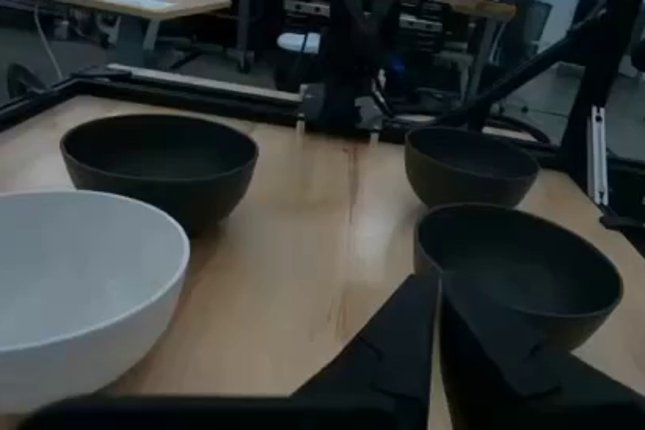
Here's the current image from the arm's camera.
How much left-right adjustment before the fingers are lined up with the white bowl at (38, 273)? Answer: Left 9.0 inches
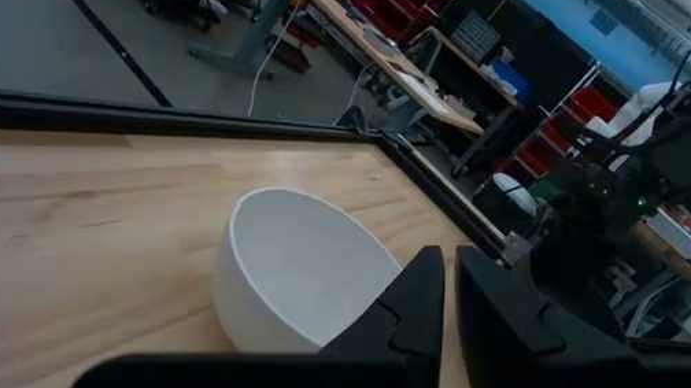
How much left-right adjustment before the fingers are lined up with the white bowl at (307, 268)? Answer: Left 3.6 inches
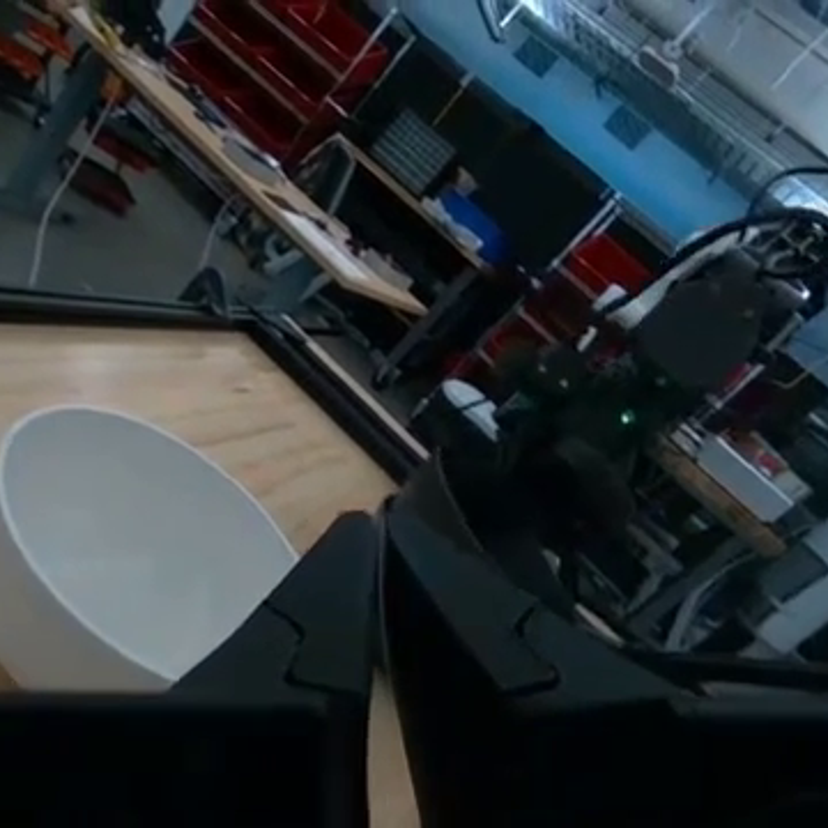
How much left-right adjustment before the fingers are lined up with the white bowl at (132, 560)? Answer: Left 3.8 inches
